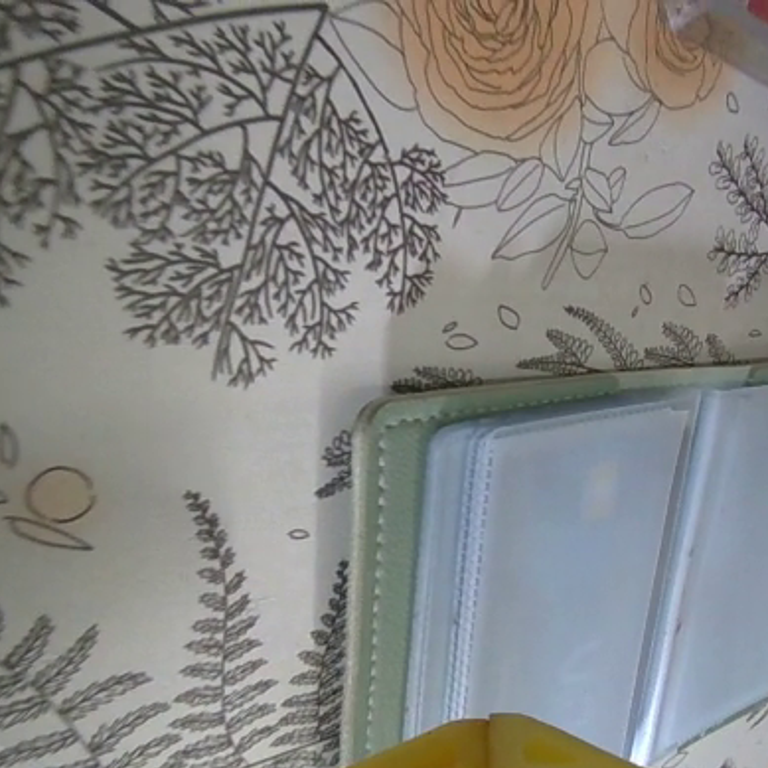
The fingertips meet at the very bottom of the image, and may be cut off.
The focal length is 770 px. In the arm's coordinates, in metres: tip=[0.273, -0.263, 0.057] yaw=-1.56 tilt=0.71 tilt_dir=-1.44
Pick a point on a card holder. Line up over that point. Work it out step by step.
Card holder: at (609, 573)
Going straight down, the gripper lands at: (343, 638)
Gap right in the image: about 0.056 m
Gap up in the image: about -0.007 m (measured in the arm's xy plane; from this camera angle, the point appears above the landing spot)
Image right, in the arm's axes = (cos(yaw), sin(yaw)) = (cos(-1.56), sin(-1.56)) = (0.011, -1.000)
Image up, in the arm's axes = (-sin(yaw), cos(yaw)) = (1.000, 0.011)
Move = gap right * image right + gap up * image up = 0.056 * (0.011, -1.000) + (-0.007) * (1.000, 0.011) = (-0.006, -0.056) m
New position = tip + move = (0.273, -0.263) + (-0.006, -0.056) = (0.267, -0.319) m
Distance to move = sqrt((-0.006)^2 + (-0.056)^2) = 0.056 m
Lined up before moving (within 0.02 m)? 0.056 >= 0.02, so no
